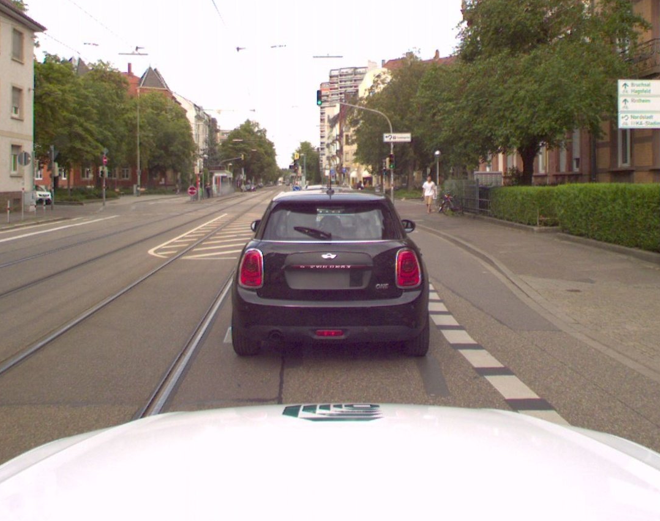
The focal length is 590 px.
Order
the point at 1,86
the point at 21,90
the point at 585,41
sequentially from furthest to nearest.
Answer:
the point at 21,90 > the point at 1,86 > the point at 585,41

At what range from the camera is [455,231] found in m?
16.9

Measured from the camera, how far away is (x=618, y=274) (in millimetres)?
9393

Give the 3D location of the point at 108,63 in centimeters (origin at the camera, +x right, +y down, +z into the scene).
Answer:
(-2767, -2441, 7106)

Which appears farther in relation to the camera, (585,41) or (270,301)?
(585,41)

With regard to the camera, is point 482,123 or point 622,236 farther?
point 482,123

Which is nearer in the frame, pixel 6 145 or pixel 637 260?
pixel 637 260

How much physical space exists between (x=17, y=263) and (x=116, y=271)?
2.45m

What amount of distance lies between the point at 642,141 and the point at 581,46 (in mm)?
3752

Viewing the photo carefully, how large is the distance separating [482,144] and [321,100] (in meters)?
15.5

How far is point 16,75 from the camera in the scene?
30.0m

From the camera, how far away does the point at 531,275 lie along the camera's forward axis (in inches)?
378

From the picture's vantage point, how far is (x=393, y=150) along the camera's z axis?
50749 millimetres

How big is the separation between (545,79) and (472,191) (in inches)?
273

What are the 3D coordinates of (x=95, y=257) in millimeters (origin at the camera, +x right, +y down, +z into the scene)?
(-4856, -117, 12357)

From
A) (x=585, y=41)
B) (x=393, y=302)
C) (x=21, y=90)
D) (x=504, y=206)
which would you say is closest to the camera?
(x=393, y=302)

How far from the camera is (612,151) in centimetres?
2131

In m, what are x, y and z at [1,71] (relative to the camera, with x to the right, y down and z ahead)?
(-16.37, -9.34, 28.41)

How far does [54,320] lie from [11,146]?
27765 millimetres

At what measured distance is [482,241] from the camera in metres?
14.2

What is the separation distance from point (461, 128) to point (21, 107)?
2405cm

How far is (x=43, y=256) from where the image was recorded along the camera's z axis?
40.9 feet

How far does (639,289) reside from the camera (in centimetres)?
831
